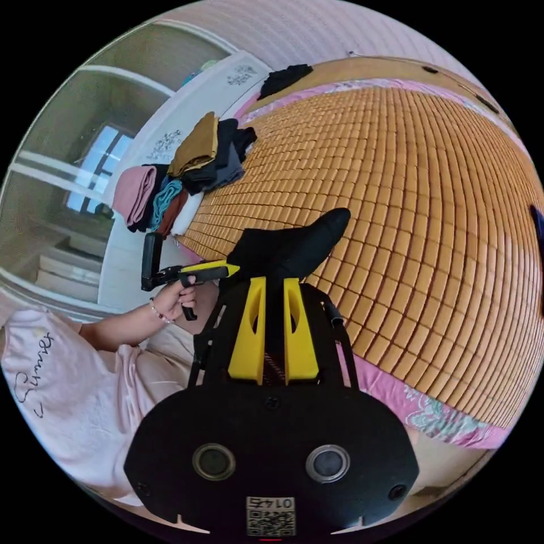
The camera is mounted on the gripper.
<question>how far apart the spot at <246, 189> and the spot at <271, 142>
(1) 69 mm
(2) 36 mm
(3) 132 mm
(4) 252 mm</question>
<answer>4</answer>
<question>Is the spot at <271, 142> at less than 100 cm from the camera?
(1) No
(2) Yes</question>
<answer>2</answer>
